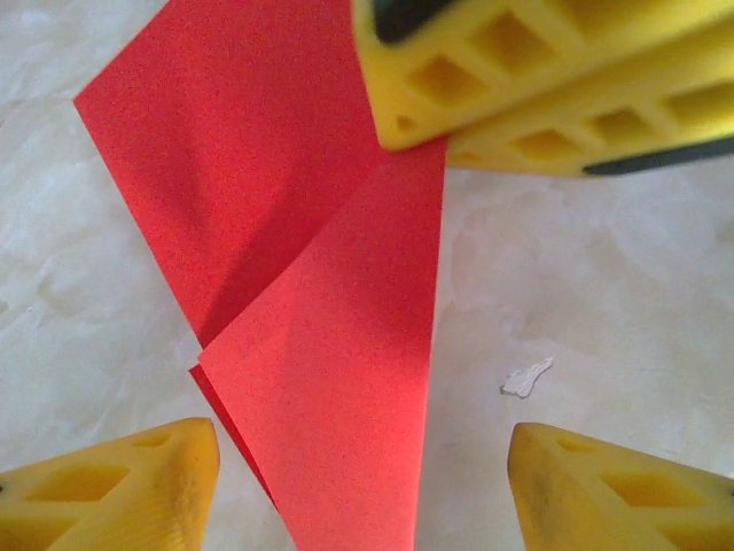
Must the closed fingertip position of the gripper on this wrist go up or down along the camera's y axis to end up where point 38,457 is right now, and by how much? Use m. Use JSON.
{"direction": "down", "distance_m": 0.023}

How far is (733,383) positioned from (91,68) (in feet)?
0.87

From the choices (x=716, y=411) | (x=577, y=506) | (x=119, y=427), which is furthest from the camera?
(x=119, y=427)

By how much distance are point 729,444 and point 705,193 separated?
7.5 centimetres

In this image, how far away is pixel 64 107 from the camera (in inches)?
7.65

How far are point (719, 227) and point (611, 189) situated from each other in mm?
32

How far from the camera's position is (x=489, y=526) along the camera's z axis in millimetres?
120

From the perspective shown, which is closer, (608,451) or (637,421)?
(608,451)

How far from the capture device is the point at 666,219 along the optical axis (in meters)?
0.14

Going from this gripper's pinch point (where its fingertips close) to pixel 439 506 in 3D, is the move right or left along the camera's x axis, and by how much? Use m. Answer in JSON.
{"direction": "right", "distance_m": 0.021}

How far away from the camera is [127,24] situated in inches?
8.12

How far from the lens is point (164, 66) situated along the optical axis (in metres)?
0.14

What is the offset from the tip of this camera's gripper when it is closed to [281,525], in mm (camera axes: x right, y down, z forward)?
(-23, 36, 34)

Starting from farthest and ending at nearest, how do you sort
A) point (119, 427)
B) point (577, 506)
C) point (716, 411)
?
1. point (119, 427)
2. point (716, 411)
3. point (577, 506)

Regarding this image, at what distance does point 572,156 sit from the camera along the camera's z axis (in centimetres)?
7.8

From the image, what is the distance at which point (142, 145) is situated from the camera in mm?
147

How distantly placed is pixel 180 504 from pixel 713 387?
136 millimetres

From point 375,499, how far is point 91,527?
0.05m

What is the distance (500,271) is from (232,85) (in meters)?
0.10

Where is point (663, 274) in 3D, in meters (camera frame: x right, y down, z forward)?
(0.091, -0.001, 0.134)

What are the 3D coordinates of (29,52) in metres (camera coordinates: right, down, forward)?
(-0.155, -0.107, 0.210)

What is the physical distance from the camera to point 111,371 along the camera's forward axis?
150mm

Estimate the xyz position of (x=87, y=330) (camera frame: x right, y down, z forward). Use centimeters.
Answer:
(-9.5, 1.8, 15.7)

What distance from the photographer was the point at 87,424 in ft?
0.48

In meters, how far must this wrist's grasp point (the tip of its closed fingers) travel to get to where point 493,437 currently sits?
0.05

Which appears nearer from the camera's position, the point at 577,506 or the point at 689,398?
the point at 577,506

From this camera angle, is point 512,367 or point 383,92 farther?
point 512,367
